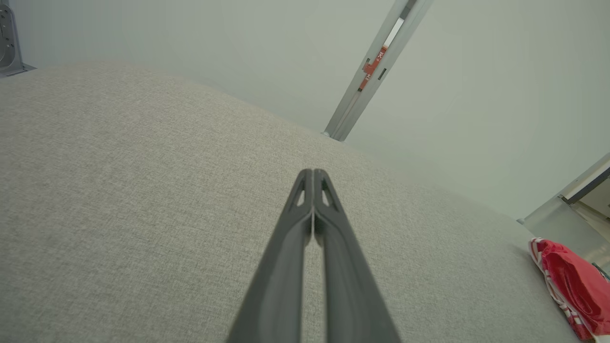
Guess how far the spot at pixel x=96, y=155 is from the lens.
Answer: about 213 mm
How do the spot at pixel x=179, y=326 and the spot at pixel x=555, y=151 compare, which is closer to the camera?
Answer: the spot at pixel x=179, y=326
From where this photo was taken, how far away is the spot at pixel x=345, y=243?
Answer: about 69 mm
How far from the spot at pixel x=339, y=86 is the spot at pixel x=402, y=247?
Answer: about 553 mm
the spot at pixel x=402, y=247 vs the spot at pixel x=195, y=216, which is further away
Answer: the spot at pixel x=402, y=247
Depth reading at the spot at pixel x=339, y=86?
Answer: about 719 mm
